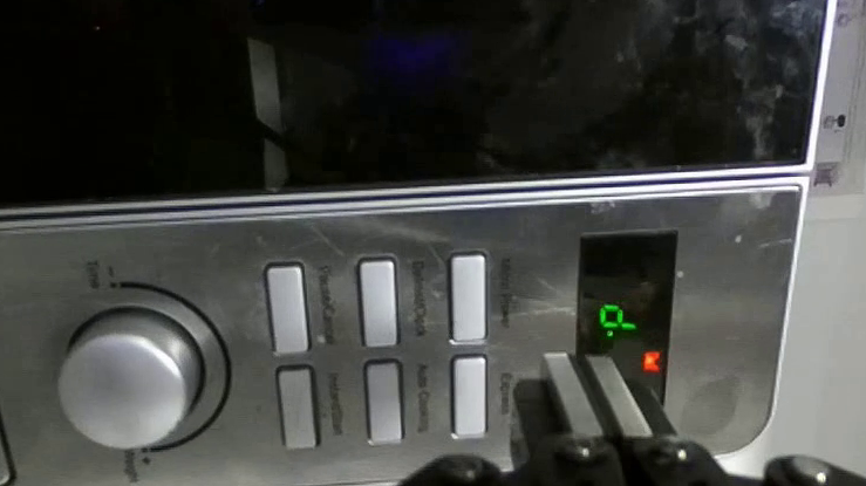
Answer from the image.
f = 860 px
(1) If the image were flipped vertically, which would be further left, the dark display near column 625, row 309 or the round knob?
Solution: the round knob
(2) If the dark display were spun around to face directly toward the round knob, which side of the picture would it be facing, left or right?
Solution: left
